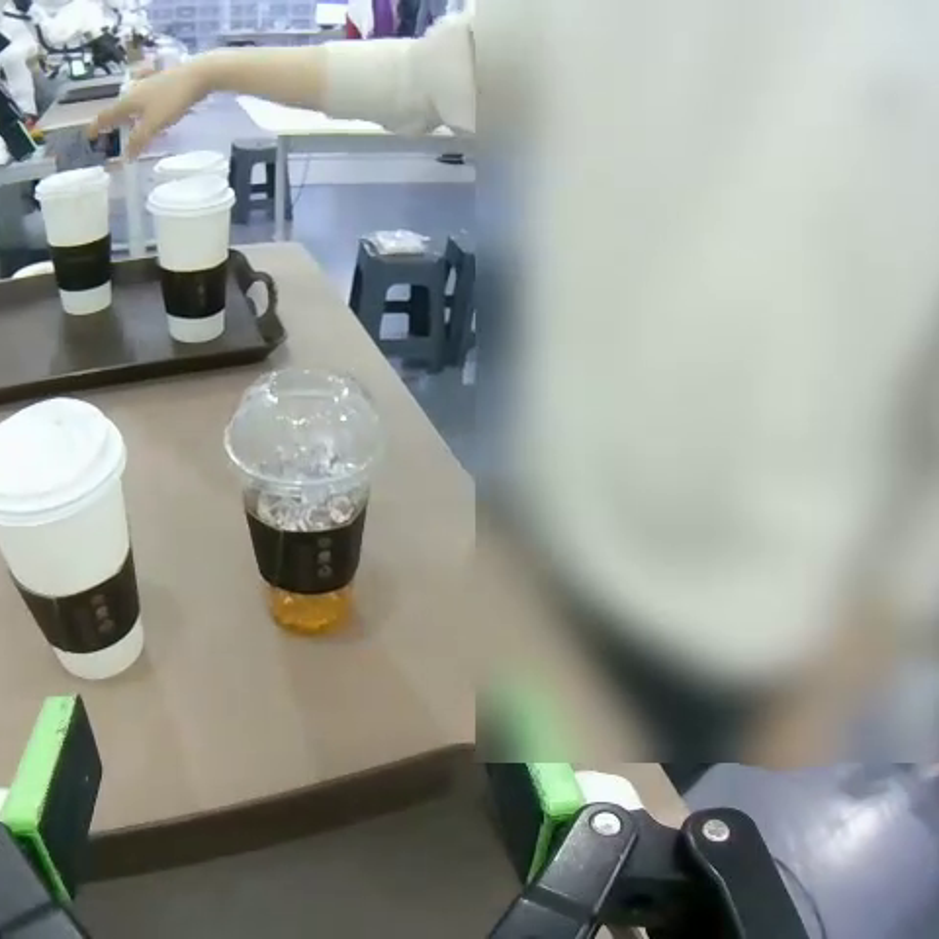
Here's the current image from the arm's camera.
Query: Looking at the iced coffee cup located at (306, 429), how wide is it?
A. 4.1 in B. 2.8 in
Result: B
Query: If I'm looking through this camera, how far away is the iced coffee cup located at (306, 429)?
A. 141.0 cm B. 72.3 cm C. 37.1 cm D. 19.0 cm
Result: C
